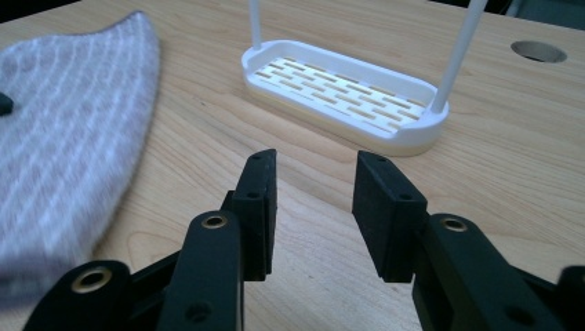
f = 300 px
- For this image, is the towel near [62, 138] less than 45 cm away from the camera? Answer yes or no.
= Yes
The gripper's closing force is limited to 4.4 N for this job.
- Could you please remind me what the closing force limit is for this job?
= The closing force is limited to 4.4 N.
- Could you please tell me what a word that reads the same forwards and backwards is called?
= A palindrome
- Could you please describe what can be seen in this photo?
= Two gripper fingers reach over a light surface with a wood-grain pattern. A pale textured cloth lies on the left, and a white slotted tray with upright posts stands further back. There is also a round opening in the surface near the top right.
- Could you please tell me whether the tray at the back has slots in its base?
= Yes, the base of the tray has rows of slots.
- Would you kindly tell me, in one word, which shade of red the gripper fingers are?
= Black
